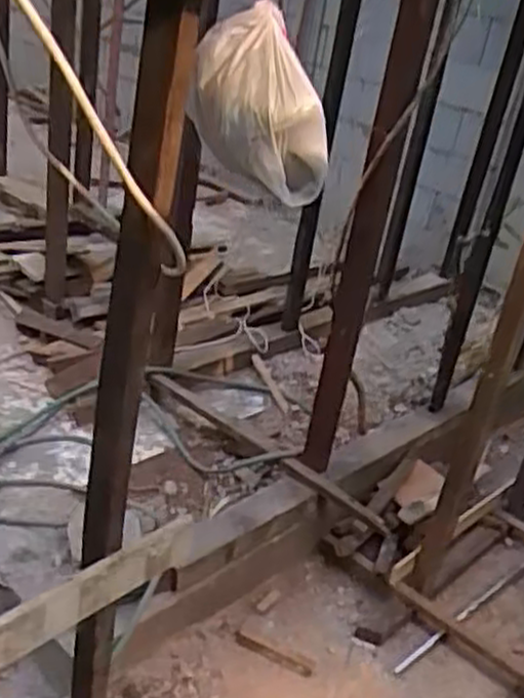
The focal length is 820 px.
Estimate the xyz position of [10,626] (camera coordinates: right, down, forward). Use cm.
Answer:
(-39.9, 44.1, 127.3)

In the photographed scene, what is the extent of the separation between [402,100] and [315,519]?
108.9 centimetres

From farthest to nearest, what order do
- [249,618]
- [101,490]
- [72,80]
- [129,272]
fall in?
[249,618]
[101,490]
[129,272]
[72,80]

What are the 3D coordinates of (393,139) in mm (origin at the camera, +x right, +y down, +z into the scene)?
(306, -487, 1940)

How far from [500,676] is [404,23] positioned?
5.155 ft

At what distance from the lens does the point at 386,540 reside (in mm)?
2262

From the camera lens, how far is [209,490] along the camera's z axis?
2.26 meters

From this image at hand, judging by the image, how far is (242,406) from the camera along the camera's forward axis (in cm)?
265.2

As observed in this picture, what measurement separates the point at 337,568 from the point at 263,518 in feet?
1.29

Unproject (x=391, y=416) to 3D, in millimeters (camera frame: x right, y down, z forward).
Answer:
(435, 229, 2747)

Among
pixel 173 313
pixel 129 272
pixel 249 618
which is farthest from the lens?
pixel 173 313

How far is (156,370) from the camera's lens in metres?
2.50

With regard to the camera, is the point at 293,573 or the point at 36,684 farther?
the point at 293,573

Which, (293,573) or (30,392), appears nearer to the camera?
(293,573)

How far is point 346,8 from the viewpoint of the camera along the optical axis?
2.72 meters

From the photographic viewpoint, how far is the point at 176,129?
117.2 cm

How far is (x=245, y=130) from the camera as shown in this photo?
1.06 metres

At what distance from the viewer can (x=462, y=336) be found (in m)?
2.83

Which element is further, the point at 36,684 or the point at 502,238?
the point at 502,238

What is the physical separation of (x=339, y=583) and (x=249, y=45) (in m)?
1.62

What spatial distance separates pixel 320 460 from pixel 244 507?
376 mm

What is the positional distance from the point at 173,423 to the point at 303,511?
1.666ft

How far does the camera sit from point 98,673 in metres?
1.58
